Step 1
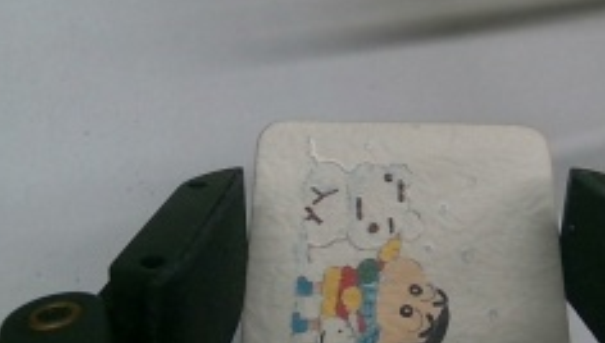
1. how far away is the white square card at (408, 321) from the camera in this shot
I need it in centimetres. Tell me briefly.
Approximately 9.0cm.
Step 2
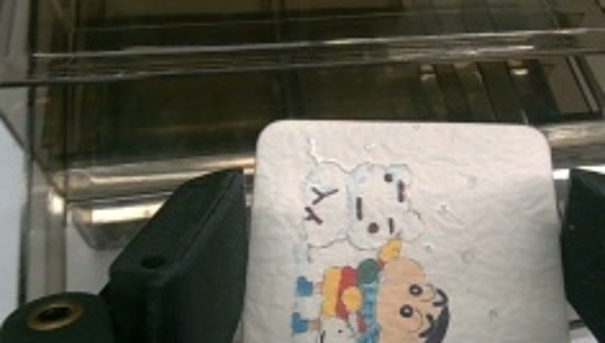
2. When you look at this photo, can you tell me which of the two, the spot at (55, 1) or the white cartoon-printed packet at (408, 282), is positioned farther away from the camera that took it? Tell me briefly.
That's the spot at (55, 1).
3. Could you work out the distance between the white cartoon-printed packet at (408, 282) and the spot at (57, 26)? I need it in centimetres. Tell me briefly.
About 14.2cm, straight-line.
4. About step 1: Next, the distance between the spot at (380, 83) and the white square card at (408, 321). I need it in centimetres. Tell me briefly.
Straight line: 10.3cm.
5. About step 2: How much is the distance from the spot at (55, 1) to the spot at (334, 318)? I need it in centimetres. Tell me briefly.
That's roughly 14.6cm.
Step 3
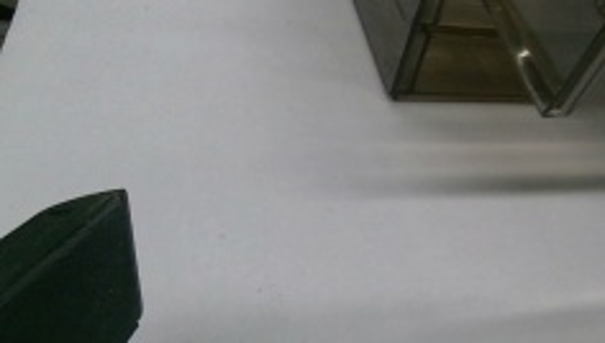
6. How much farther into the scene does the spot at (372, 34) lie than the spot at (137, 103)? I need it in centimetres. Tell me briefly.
Depth difference is 4.2cm.
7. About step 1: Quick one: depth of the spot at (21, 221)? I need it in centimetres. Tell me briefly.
Maybe 15.6cm.
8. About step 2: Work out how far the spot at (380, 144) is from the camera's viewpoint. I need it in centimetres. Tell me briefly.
Maybe 10.6cm.
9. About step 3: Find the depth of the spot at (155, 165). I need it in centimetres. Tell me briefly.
19.9cm.
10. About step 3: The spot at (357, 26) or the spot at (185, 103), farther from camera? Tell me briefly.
Looks like the spot at (357, 26).
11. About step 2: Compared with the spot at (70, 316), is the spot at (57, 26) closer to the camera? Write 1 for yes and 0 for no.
0
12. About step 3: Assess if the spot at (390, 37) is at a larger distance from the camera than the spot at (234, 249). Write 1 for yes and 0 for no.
1
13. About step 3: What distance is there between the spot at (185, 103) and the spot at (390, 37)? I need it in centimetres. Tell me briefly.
They're about 9.0cm apart.
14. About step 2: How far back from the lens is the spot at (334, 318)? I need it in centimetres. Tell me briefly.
Around 9.4cm.
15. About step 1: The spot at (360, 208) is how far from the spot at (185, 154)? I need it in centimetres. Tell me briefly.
The distance is about 8.0cm.
